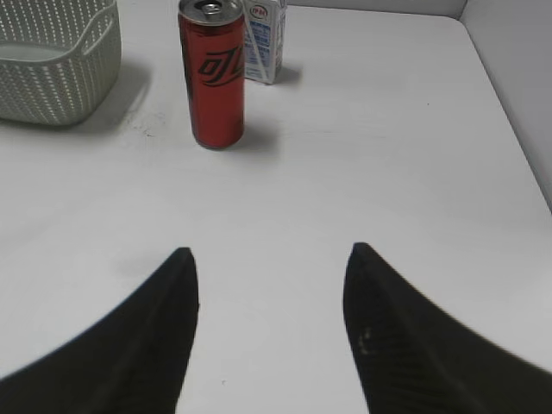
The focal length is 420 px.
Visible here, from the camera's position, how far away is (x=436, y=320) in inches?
3.14

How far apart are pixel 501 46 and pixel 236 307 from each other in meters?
0.461

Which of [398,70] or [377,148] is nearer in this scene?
[377,148]

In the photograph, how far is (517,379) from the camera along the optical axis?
0.061 m

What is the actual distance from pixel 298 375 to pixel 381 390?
233mm

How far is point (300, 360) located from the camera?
0.311m

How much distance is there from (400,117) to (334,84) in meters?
0.093

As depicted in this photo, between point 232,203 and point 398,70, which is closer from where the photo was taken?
point 232,203

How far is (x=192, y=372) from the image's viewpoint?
301 mm

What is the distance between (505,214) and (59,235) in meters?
0.408

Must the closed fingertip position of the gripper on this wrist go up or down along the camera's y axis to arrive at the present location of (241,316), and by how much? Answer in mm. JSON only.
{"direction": "down", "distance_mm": 71}

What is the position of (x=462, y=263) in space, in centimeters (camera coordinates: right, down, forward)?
(16.1, 6.3, 37.1)

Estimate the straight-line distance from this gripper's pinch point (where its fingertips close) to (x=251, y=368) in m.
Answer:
0.211

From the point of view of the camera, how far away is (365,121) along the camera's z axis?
1.587 feet

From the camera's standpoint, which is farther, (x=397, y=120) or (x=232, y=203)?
(x=397, y=120)

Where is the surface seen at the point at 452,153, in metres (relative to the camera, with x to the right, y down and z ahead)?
(0.188, -0.040, 0.457)

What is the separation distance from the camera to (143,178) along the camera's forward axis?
0.410 meters

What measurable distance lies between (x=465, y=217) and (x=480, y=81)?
23.2cm

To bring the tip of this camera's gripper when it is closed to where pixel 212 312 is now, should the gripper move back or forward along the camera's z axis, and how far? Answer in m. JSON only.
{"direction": "forward", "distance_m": 0.208}

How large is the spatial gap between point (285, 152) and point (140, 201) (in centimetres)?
15.3

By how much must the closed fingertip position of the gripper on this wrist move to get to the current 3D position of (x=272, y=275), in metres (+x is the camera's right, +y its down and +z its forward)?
(-0.004, 0.045, 0.231)

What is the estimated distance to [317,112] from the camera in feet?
1.603

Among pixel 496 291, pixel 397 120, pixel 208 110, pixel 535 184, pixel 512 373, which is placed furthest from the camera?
pixel 397 120

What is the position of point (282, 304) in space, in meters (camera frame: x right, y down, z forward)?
(0.004, 0.090, 0.337)

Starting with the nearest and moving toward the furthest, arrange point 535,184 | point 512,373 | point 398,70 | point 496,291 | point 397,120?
1. point 512,373
2. point 496,291
3. point 535,184
4. point 397,120
5. point 398,70

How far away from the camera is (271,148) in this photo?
1.466ft

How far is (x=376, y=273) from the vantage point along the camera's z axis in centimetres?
9.8
